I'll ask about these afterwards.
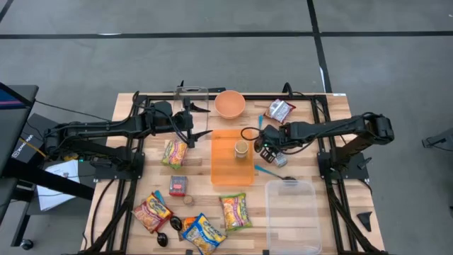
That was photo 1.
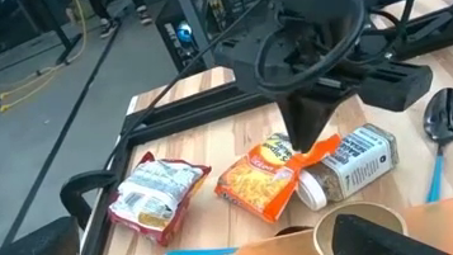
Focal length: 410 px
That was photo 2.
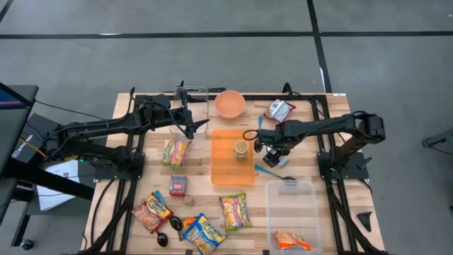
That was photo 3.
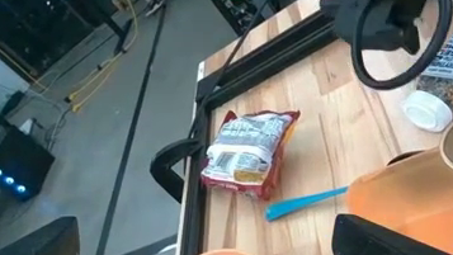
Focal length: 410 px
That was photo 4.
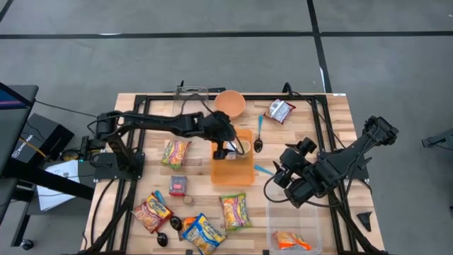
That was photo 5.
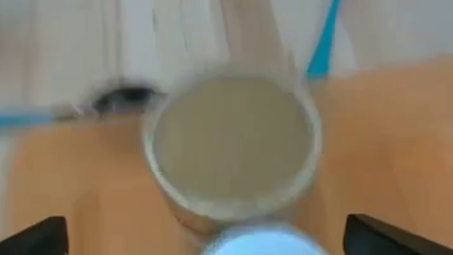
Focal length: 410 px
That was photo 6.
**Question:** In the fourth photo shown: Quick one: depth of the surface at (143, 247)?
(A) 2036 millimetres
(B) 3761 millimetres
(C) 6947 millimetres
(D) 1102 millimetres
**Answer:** A

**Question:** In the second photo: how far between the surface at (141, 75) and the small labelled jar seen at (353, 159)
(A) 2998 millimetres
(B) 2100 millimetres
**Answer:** A

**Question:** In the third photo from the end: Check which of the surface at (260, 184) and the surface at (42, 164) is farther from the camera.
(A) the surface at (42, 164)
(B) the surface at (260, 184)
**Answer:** A

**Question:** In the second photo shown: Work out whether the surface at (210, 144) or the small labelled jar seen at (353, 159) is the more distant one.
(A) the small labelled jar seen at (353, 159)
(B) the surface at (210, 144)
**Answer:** B

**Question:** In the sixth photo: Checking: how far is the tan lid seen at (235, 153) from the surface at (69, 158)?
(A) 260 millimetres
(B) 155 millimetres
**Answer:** B

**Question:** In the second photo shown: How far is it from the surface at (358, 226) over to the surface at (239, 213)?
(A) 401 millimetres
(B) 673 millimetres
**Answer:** A

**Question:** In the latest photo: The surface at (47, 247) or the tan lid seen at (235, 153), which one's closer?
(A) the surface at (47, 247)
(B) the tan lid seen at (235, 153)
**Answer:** A

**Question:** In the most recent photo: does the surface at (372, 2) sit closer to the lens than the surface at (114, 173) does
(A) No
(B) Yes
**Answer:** A

